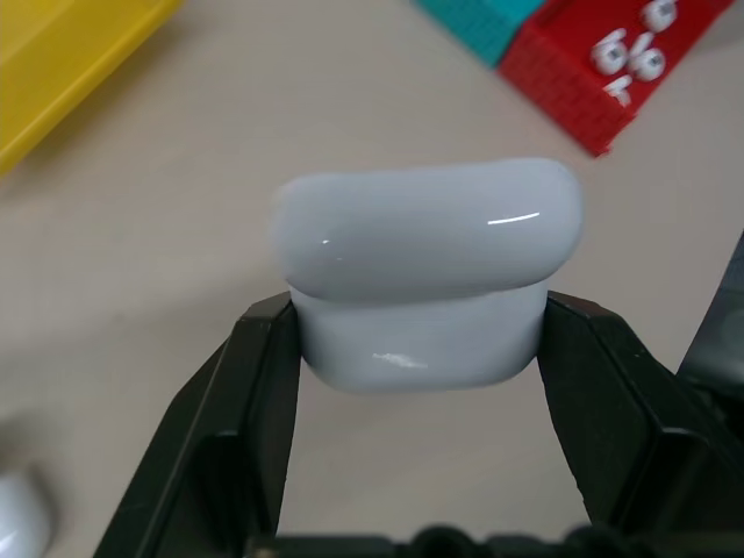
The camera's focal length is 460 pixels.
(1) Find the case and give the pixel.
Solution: (x=423, y=269)
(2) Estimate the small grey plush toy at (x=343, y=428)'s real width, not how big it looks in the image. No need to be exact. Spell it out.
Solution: not in the image
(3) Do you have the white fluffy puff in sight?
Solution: no
